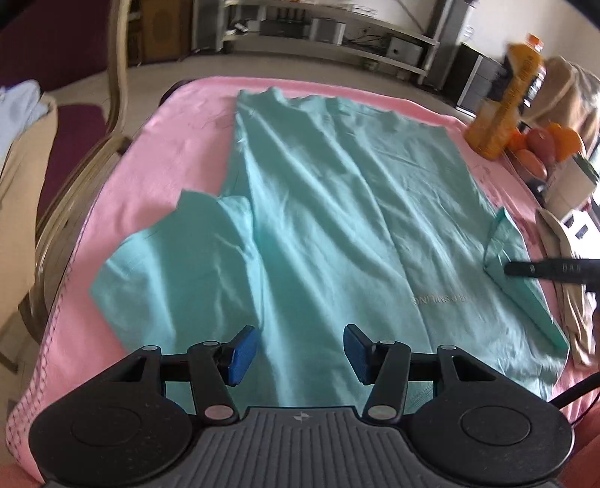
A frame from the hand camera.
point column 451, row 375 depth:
7.3 centimeters
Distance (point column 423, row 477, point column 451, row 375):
4.3 centimeters
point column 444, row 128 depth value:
45.6 centimeters
